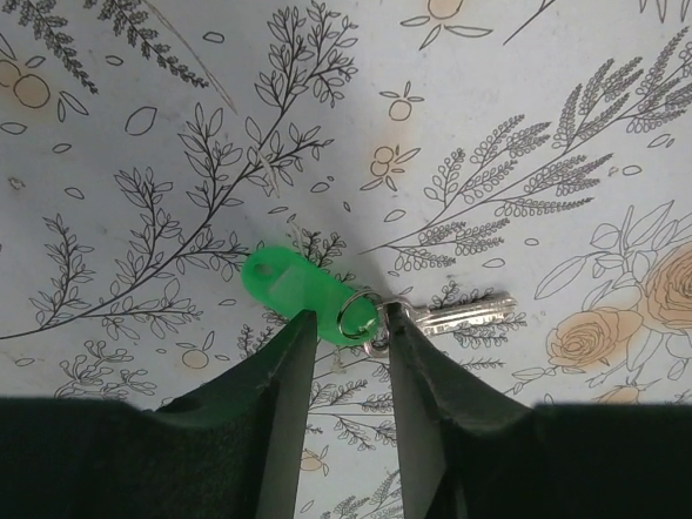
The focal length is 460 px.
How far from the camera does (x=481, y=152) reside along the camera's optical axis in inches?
5.00

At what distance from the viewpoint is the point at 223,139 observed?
124mm

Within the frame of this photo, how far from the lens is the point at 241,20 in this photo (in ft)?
0.361

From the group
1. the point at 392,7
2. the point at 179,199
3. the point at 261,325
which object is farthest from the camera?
the point at 261,325

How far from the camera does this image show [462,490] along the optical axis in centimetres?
5.5

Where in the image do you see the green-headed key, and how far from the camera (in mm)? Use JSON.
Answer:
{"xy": [294, 282], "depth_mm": 142}

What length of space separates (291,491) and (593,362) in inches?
4.99

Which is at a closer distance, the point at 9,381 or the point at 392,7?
the point at 392,7

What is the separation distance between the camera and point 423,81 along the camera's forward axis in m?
0.118

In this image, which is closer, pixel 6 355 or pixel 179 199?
pixel 179 199

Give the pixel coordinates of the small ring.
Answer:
[355,316]

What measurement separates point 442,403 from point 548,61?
9.2 cm

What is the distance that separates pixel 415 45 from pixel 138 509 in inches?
4.40

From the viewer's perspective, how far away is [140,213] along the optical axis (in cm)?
13.4

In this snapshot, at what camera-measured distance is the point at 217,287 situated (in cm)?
14.7

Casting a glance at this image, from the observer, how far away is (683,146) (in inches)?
5.01

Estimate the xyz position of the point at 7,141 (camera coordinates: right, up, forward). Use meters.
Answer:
(-0.090, 0.031, 0.123)

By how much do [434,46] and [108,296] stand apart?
4.83 inches

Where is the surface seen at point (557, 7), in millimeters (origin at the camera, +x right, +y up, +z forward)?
(52, 62, 110)
